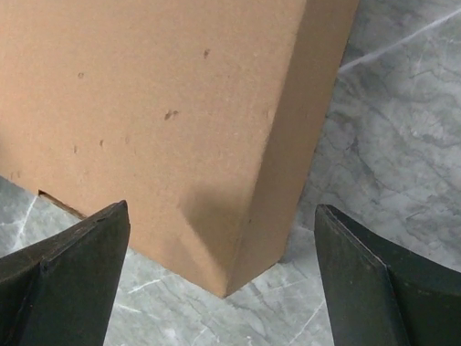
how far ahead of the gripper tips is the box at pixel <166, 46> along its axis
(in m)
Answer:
For the fingertips to be even with the box at pixel <166, 46>, the arm must advance 0.063m.
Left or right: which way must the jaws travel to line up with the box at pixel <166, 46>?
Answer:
In this image, the box at pixel <166, 46> sits on the gripper's left.
